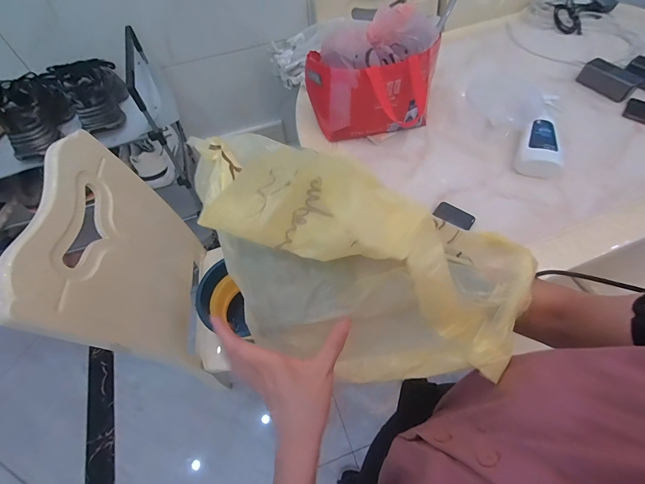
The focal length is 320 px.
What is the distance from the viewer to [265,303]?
321 millimetres

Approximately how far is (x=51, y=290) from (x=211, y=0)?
43.31 inches

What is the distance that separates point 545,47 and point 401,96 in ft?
2.270

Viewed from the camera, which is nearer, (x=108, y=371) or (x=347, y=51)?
(x=347, y=51)

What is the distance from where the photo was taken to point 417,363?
1.081ft

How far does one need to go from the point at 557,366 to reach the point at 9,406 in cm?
187.9

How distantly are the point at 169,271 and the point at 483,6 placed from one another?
53.30 inches

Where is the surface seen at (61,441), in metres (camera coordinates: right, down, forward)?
(-1.041, 0.793, 1.249)

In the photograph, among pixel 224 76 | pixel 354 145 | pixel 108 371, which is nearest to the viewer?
pixel 354 145

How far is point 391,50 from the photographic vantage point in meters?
0.698

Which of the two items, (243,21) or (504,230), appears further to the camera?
(243,21)

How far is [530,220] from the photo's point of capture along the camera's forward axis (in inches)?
26.86

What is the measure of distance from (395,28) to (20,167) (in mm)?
951

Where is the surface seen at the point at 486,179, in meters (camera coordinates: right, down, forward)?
(0.376, -0.144, 0.741)

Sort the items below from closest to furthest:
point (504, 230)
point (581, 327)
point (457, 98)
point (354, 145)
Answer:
point (581, 327)
point (504, 230)
point (354, 145)
point (457, 98)

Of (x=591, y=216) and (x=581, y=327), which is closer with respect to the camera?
(x=581, y=327)

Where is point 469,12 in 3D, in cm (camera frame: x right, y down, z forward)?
(51.3, -80.1, 112.9)

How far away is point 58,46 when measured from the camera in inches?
34.35

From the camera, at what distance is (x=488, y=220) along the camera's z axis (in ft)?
2.214

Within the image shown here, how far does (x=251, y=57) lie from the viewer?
110.6cm

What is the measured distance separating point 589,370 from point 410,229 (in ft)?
0.479

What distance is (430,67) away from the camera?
0.768 m

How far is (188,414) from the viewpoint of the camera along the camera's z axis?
4.130ft
